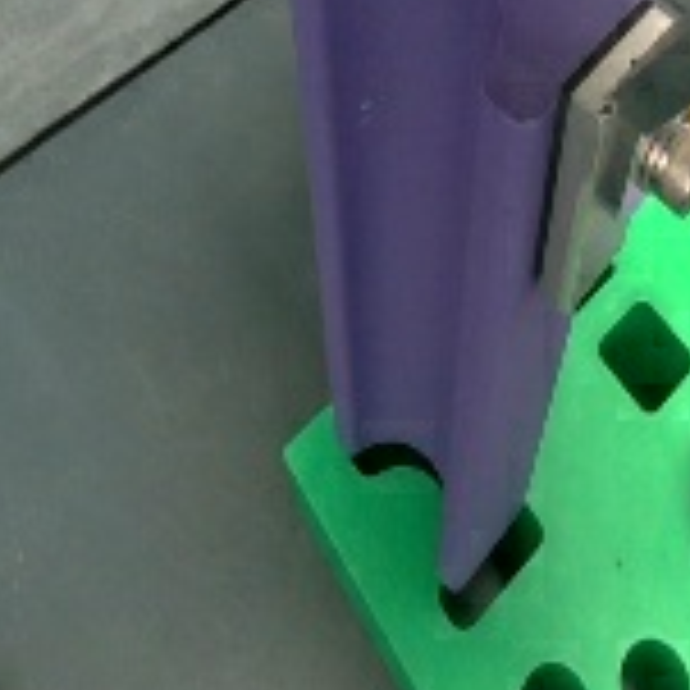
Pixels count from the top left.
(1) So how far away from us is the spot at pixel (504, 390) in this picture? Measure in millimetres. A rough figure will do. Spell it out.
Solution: One hundred fifty-seven millimetres.
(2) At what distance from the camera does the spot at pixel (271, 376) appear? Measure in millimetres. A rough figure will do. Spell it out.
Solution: Three hundred eighteen millimetres.
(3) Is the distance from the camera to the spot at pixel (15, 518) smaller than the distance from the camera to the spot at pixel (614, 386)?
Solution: No.
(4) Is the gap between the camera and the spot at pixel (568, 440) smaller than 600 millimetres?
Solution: Yes.
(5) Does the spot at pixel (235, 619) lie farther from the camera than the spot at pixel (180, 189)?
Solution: No.
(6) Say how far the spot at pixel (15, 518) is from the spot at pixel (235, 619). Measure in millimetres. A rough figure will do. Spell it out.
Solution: Ninety-seven millimetres.
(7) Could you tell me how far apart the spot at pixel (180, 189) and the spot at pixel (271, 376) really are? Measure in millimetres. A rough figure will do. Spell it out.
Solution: Ninety-three millimetres.
